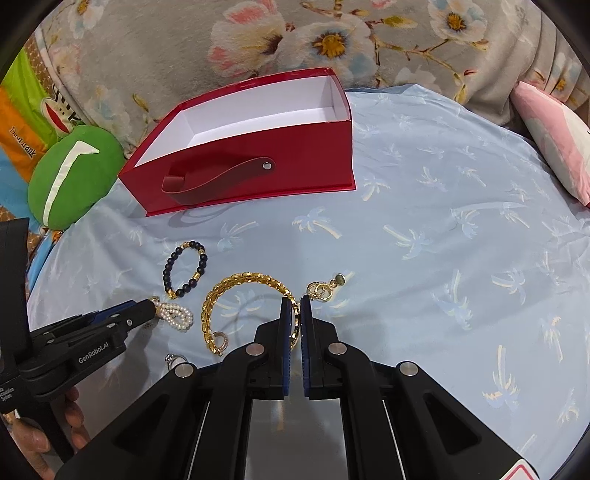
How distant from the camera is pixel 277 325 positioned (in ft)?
0.320

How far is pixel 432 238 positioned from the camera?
20.0 cm

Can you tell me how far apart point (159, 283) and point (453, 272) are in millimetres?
296

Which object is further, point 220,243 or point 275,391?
point 220,243

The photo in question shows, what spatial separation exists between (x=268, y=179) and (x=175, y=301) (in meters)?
0.172

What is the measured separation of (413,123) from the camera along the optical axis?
0.344 m

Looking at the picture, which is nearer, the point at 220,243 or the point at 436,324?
the point at 436,324

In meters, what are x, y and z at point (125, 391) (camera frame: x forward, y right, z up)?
(0.136, -0.160, -0.135)

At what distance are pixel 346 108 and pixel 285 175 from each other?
0.357ft

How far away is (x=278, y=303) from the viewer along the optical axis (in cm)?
18.4

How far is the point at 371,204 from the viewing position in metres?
0.246

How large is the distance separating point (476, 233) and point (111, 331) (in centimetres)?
33.4

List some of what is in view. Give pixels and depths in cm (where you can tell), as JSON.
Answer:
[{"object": "gold ring charm", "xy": [325, 290]}, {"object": "pink pillow", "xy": [553, 137]}, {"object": "floral blanket", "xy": [332, 41]}, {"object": "light blue palm-print cloth", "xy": [461, 259], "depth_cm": 17.7}, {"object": "gold chain bangle", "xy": [235, 281]}]

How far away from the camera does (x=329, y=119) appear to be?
0.369m

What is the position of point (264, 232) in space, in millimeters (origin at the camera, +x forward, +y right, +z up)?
(242, -34, 17)

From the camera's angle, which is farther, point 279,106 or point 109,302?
point 279,106

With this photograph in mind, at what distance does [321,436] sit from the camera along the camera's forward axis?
11.0 centimetres

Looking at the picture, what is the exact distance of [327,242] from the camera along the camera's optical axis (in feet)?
0.717
